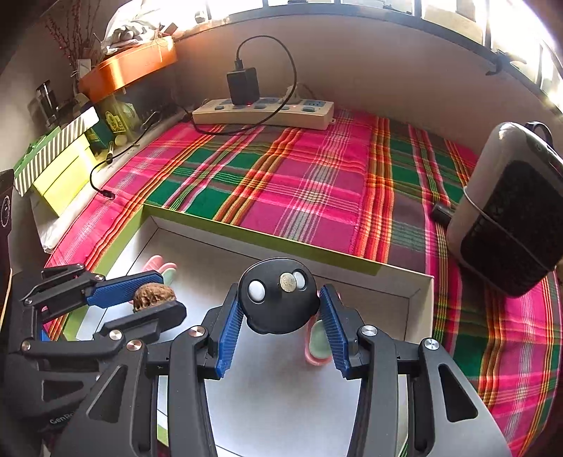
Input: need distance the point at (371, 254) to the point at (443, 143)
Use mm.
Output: Approximately 302 mm.
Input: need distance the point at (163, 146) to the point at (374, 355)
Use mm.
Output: Approximately 410 mm.
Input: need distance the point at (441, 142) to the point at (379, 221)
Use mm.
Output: Approximately 266 mm.
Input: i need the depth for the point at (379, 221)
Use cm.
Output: 18.5 cm from the camera.
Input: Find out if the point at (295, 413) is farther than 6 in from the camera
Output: nope
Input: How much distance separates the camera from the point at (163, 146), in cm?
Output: 32.3 cm, roughly.
